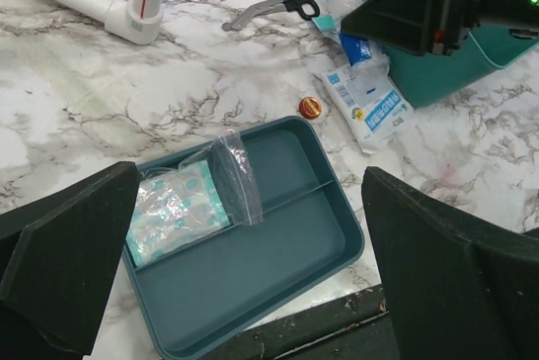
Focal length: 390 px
| fingertips to the tray at (x=203, y=293) (millimeters) | 226 |
| jaw tip to the deep teal-green plastic box at (x=427, y=78) distance (millimeters) | 396 |
